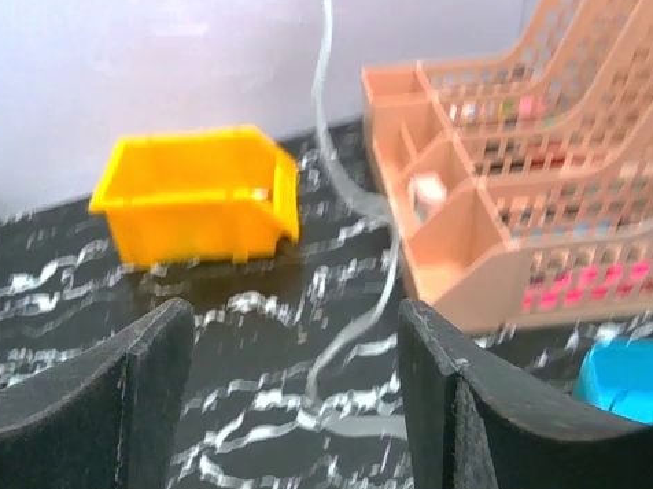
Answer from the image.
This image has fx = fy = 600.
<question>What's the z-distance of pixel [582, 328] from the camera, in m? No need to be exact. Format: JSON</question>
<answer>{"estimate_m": 0.48}</answer>
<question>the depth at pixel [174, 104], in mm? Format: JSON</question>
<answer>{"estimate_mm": 700}</answer>
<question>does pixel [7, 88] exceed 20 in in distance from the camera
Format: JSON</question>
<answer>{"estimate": true}</answer>
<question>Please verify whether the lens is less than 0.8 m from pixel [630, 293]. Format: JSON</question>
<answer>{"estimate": true}</answer>
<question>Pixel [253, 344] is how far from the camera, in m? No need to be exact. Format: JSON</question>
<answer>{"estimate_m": 0.48}</answer>
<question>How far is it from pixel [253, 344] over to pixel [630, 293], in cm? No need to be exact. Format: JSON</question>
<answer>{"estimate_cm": 30}</answer>
